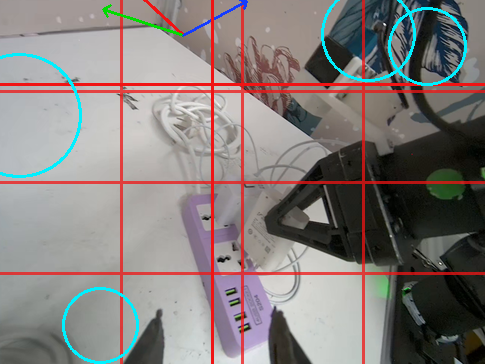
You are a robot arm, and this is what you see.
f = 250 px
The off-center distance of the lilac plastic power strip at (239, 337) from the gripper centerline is 0.024 meters to the right.
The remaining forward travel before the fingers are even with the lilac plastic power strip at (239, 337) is 0.080 meters.
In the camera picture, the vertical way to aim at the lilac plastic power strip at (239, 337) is down.
